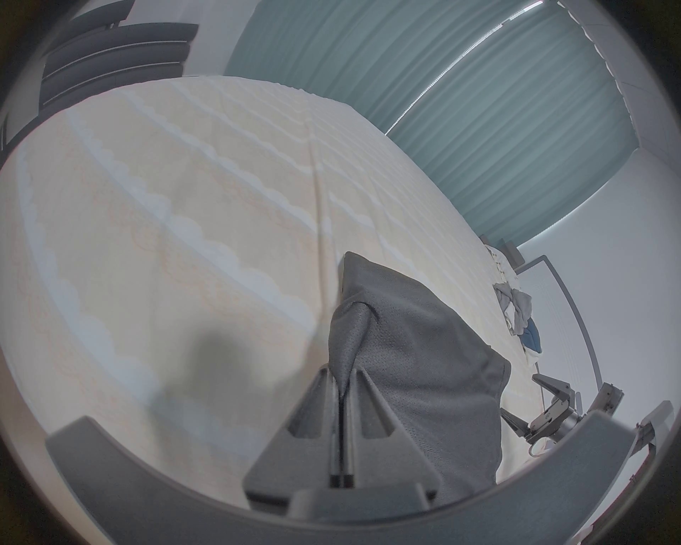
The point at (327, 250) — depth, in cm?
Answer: About 14.8 centimetres from the camera.
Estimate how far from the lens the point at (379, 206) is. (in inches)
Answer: About 10.4 inches from the camera.
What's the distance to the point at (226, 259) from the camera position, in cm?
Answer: About 9.3 centimetres from the camera.
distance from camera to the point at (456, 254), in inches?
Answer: Close to 16.9 inches.
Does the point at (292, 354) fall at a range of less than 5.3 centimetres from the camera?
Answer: no
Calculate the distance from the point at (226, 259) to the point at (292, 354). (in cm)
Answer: I'd say 6.4 centimetres.
